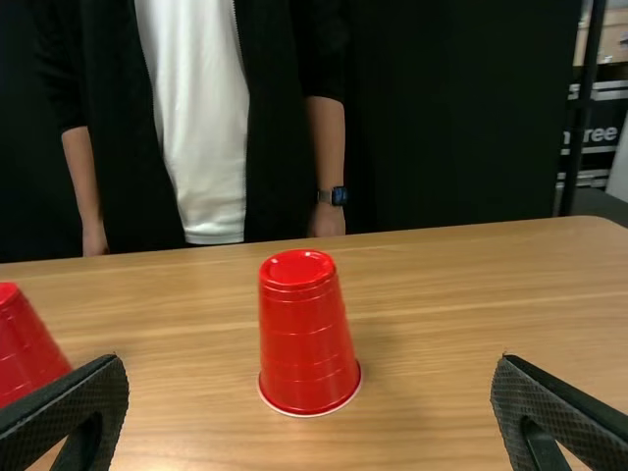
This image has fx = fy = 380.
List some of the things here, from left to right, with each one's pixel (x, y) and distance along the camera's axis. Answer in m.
1. red plastic cup: [30, 359]; 0.312 m
2. red plastic cup: [310, 367]; 0.300 m
3. black smartwatch: [337, 196]; 0.694 m

